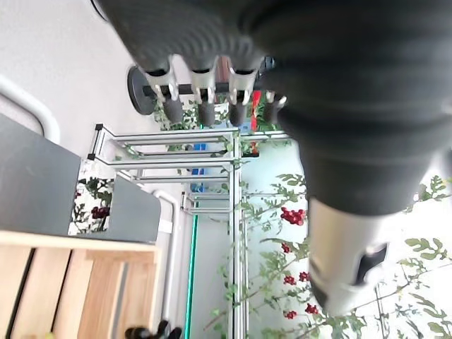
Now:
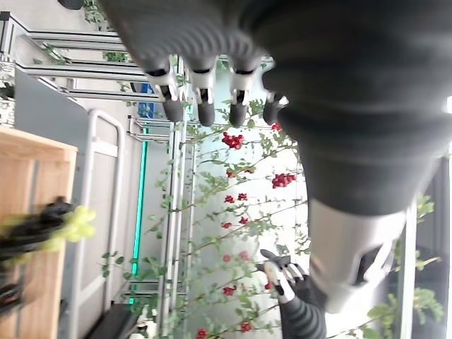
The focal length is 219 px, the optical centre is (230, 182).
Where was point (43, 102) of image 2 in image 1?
[130, 199]
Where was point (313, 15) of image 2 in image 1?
on the gripper
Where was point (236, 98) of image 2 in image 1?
on the gripper
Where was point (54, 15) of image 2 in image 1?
[132, 122]
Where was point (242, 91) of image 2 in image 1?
on the gripper
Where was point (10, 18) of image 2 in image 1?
[103, 128]
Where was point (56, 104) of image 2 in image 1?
[139, 198]
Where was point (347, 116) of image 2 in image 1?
on the gripper
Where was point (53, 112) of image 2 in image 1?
[136, 206]
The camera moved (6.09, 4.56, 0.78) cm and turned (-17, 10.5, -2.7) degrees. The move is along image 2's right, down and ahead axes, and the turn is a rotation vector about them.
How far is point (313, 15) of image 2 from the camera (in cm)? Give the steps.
In image 1: it moves with the camera, so can't triangulate
Depth ≈ 5.4 cm
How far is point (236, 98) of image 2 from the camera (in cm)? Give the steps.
In image 1: it moves with the camera, so can't triangulate
Depth ≈ 16.8 cm
